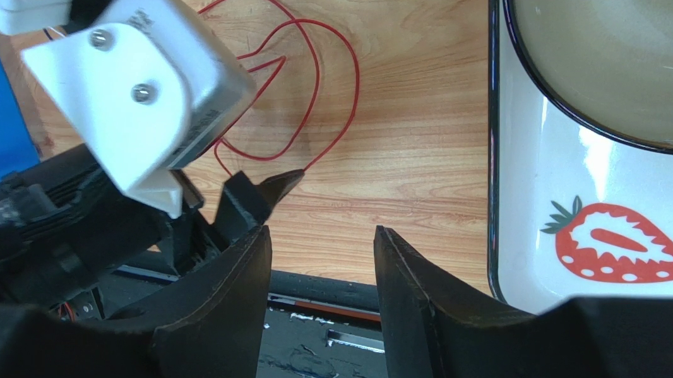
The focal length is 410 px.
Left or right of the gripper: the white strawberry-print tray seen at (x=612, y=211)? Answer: Right
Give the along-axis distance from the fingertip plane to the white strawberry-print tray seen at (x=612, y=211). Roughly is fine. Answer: ~0.04 meters
